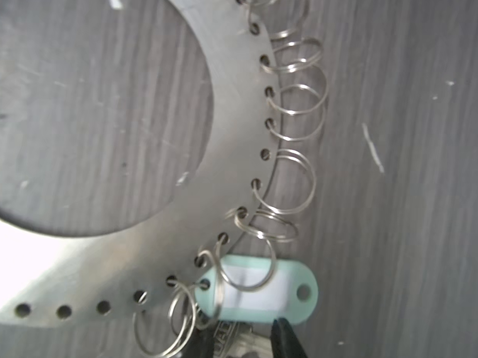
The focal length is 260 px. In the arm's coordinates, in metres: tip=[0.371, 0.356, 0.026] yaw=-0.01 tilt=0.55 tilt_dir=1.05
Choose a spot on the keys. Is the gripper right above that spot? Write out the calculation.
Keys: pixel (264, 289)
Where the gripper would land: (237, 322)
Gap right in the picture ~ 0.011 m
Gap up in the picture ~ 0.011 m
Picture right, in the arm's axes = (cos(yaw), sin(yaw)) = (cos(-0.01), sin(-0.01)) = (1.000, -0.010)
Picture up, in the arm's axes = (-sin(yaw), cos(yaw)) = (0.010, 1.000)
Move = gap right * picture right + gap up * picture up = 0.011 * (1.000, -0.010) + 0.011 * (0.010, 1.000) = (0.011, 0.011) m
Target = tip + move = (0.371, 0.356) + (0.011, 0.011) = (0.382, 0.367) m
Length of the move = sqrt(0.011**2 + 0.011**2) = 0.016 m
Lined up (within 0.02 m)? 0.016 < 0.02, so yes
